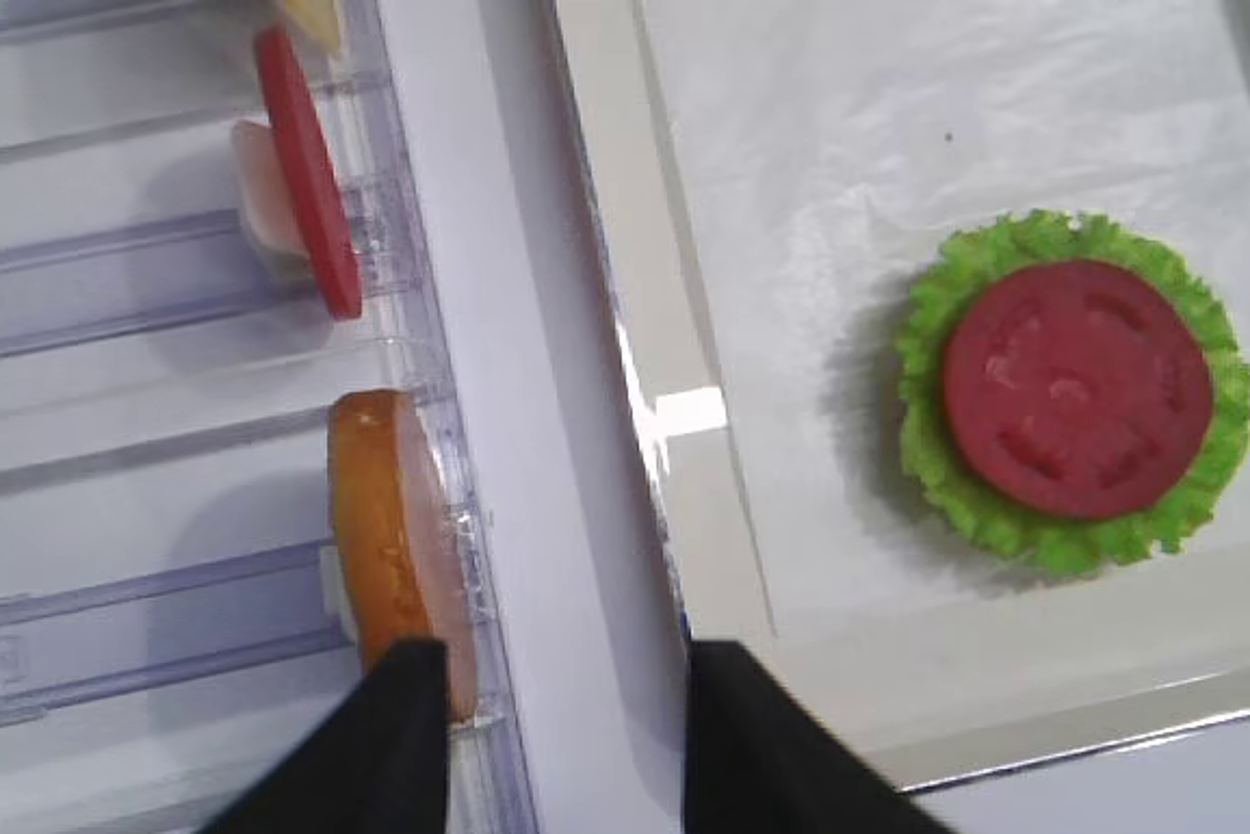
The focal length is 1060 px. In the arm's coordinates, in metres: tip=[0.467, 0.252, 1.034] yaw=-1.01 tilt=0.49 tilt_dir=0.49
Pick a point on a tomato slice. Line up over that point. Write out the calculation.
Tomato slice: pixel (1075, 373)
Spot straight below the gripper: (536, 638)
Error right in the image ~ 0.165 m
Error up in the image ~ 0.080 m
Image right, in the arm's axes = (cos(yaw), sin(yaw)) = (cos(-1.01), sin(-1.01)) = (0.532, -0.847)
Image up, in the arm's axes = (-sin(yaw), cos(yaw)) = (0.847, 0.532)
Move = error right * image right + error up * image up = 0.165 * (0.532, -0.847) + 0.080 * (0.847, 0.532) = (0.156, -0.097) m
Goal = tip + move = (0.467, 0.252) + (0.156, -0.097) = (0.623, 0.155) m
Length of the move = sqrt(0.156**2 + (-0.097)**2) = 0.184 m
Lined up already (within 0.02 m)? 0.184 >= 0.02, so no
